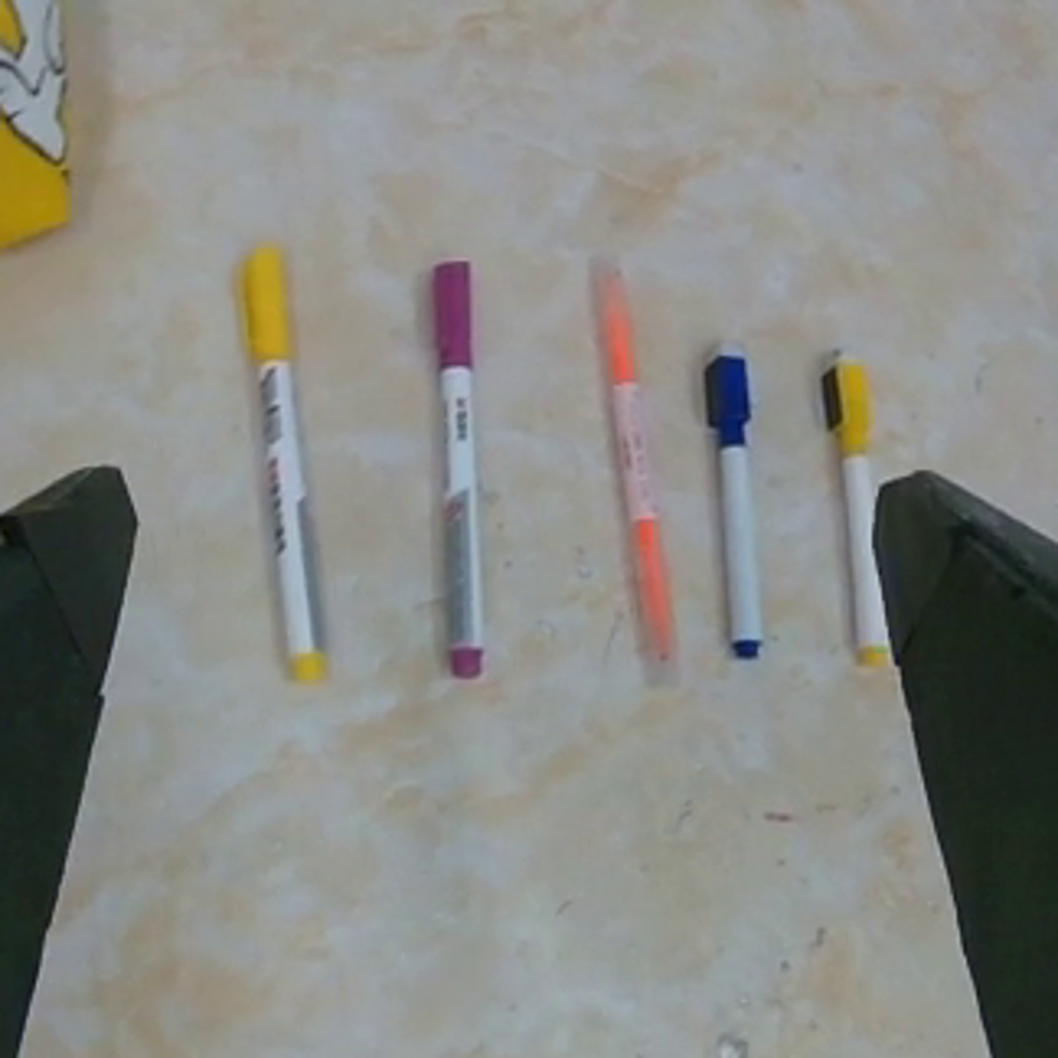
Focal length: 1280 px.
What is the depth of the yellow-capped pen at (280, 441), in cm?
41.1
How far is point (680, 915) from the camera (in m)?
0.37
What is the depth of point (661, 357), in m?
0.45
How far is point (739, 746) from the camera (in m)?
0.40
